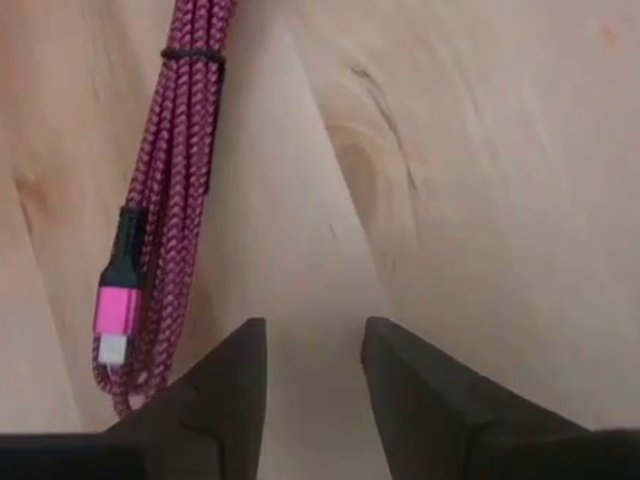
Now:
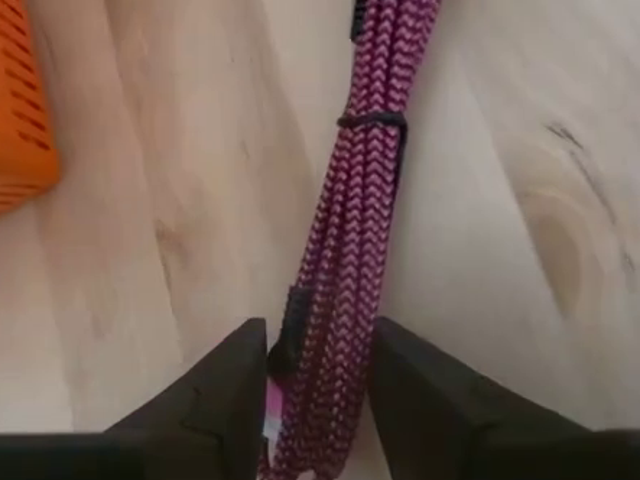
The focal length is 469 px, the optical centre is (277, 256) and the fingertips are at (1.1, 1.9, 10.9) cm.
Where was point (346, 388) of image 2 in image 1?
[177, 290]
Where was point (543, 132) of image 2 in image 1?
[348, 74]
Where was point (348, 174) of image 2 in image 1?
[174, 102]
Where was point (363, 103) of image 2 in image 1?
[187, 38]
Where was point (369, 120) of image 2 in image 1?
[192, 54]
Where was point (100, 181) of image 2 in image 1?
out of view
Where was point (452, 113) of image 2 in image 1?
[275, 60]
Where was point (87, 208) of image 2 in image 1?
out of view
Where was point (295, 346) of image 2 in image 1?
[135, 269]
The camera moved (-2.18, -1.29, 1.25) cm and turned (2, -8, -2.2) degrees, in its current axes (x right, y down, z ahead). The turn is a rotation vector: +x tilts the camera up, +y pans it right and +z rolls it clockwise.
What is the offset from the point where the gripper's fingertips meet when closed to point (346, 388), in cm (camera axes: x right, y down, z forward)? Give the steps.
Same point in image 1: (177, 290)
Lens distortion: small
With the camera's turn undone = (177, 290) rotated by (-2, 8, 2.2) degrees = (242, 303)
Shift in x = 242 − 346 = -104 px
Pixels from centre = 242 − 277 = -35 px
Depth = (focal length × move right − pixels from centre × move ahead) ÷ shift = (469 × (-2.18) − (-35) × 1.25) ÷ (-104) = (-1022.42 − (-43.75)) ÷ (-104) = -978.67 ÷ (-104) = 9.4 cm
Right of the camera = (x − centre x) × depth ÷ focal length = (346 − 277) × 9.4 ÷ 469 = 1.4 cm
Down from the camera = (y − centre y) × depth ÷ focal length = (388 − 256) × 9.4 ÷ 469 = 2.6 cm
Offset = (right, down, depth) − fingertips = (1.4, 2.6, 9.4) − (1.1, 1.9, 10.9) = (0.3, 0.7, -1.5) cm
Between the fingers? yes
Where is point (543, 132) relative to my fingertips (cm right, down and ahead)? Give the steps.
Same point in image 1: (348, 74)
Lens distortion: small
With the camera's turn undone = (348, 74) rotated by (-2, 8, 2.2) degrees = (422, 91)
Shift in x = 422 − 543 = -121 px
Pixels from centre = 422 − 277 = 145 px
Depth = (focal length × move right − pixels from centre × move ahead) ÷ shift = (469 × (-2.18) − 145 × 1.25) ÷ (-121) = (-1022.42 − 181.25) ÷ (-121) = -1203.67 ÷ (-121) = 9.9 cm
Right of the camera = (x − centre x) × depth ÷ focal length = (543 − 277) × 9.9 ÷ 469 = 5.6 cm
Down from the camera = (y − centre y) × depth ÷ focal length = (132 − 256) × 9.9 ÷ 469 = -2.6 cm
Offset = (right, down, depth) − fingertips = (5.6, -2.6, 9.9) − (1.1, 1.9, 10.9) = (4.5, -4.5, -1.0) cm
Between the fingers? no
